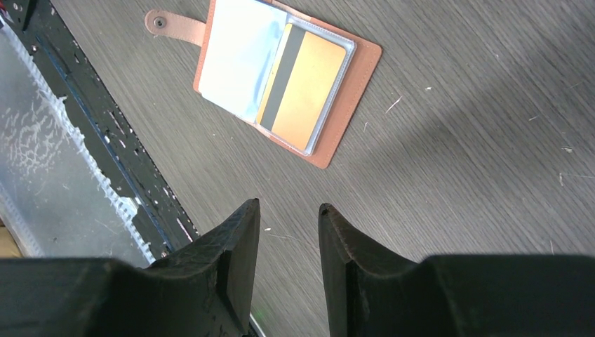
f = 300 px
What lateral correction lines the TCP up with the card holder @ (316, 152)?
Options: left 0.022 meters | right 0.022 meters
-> right 0.022 meters
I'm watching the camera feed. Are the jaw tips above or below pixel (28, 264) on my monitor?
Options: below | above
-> above
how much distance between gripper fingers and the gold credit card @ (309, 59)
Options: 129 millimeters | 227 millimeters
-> 129 millimeters
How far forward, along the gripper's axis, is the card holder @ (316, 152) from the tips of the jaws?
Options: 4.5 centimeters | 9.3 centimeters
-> 9.3 centimeters
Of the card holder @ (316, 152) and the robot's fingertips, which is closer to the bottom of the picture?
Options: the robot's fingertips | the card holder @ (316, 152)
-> the robot's fingertips
